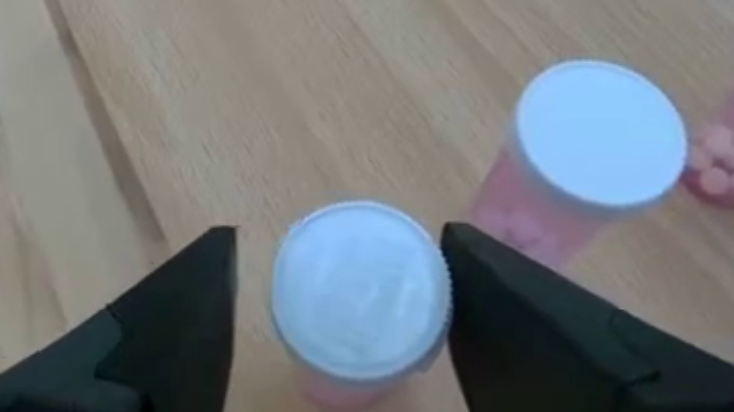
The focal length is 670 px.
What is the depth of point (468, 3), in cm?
19.1
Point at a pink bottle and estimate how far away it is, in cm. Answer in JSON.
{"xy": [359, 306], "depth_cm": 9.2}
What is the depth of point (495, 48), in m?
0.184
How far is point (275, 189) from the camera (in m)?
0.168
